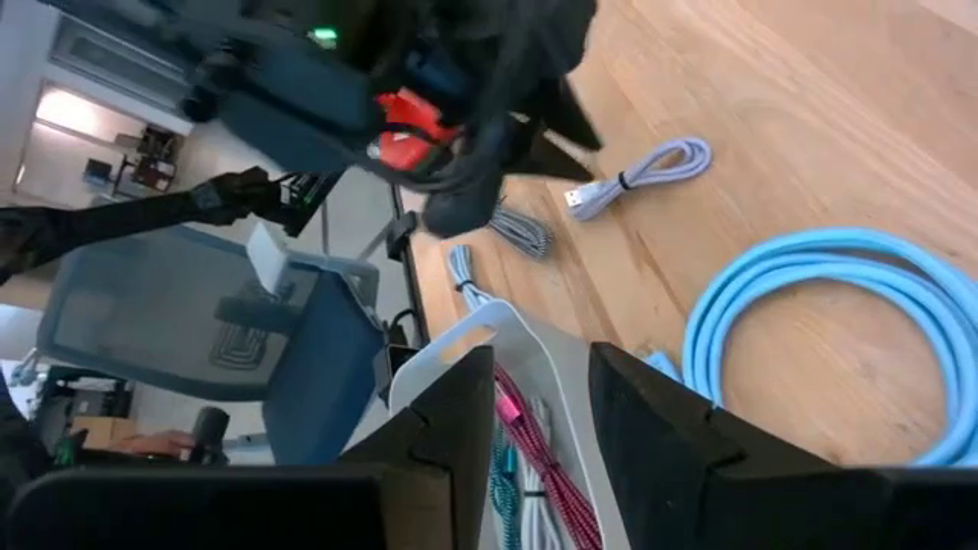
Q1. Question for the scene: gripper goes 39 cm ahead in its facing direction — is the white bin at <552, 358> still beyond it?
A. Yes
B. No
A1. B

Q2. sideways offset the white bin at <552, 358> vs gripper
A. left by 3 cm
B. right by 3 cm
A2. B

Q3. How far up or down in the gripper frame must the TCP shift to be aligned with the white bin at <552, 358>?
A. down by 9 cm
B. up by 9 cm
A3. A

